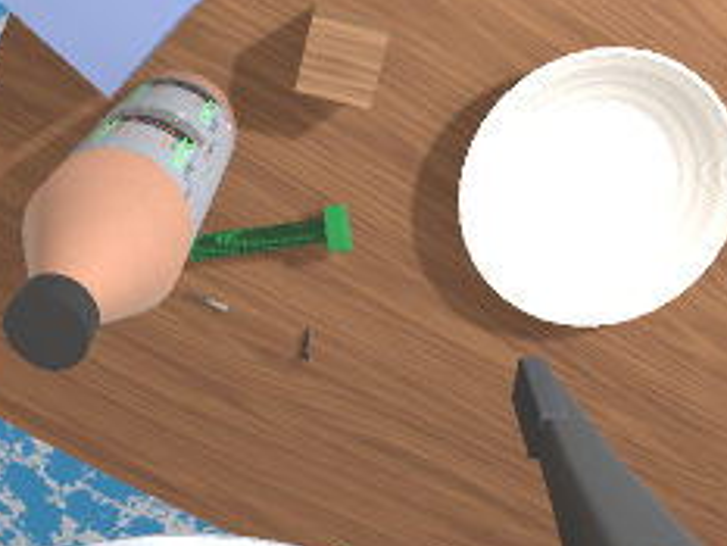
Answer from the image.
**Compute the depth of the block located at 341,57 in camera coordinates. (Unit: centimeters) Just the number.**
37.9

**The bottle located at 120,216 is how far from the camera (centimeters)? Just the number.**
28.0

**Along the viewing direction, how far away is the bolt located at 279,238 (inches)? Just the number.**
17.5

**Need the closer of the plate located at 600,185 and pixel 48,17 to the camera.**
pixel 48,17

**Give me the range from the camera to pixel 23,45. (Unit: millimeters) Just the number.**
410

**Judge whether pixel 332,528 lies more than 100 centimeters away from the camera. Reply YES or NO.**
NO

